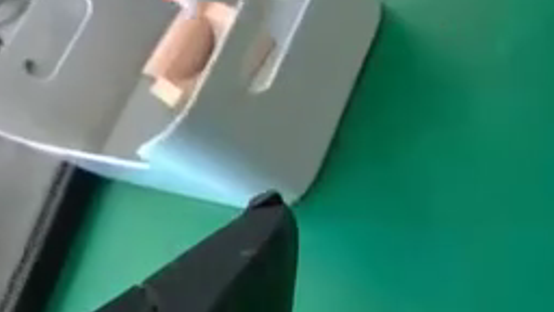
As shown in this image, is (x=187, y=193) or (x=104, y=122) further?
(x=104, y=122)

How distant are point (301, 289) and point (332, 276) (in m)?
0.016

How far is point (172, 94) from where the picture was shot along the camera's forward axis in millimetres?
375

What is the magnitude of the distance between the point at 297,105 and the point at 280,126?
0.043ft

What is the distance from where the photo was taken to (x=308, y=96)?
1.006 feet

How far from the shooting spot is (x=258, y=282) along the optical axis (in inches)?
3.37

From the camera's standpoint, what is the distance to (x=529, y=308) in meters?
0.228

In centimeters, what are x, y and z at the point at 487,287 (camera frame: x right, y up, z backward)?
(7.4, -4.6, -24.1)

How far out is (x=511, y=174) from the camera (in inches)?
10.02

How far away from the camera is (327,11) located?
308 millimetres

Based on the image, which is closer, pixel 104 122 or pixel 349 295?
pixel 349 295

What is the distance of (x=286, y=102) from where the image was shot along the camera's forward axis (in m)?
0.297

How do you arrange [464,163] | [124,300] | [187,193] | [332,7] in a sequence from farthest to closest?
[187,193]
[332,7]
[464,163]
[124,300]

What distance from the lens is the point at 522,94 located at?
266mm

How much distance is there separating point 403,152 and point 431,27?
0.213 ft

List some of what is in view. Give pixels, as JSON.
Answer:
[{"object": "clear bin", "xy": [278, 124]}]

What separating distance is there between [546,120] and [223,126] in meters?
0.124

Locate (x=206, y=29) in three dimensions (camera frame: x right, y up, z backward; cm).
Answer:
(-3.7, 6.9, -38.7)
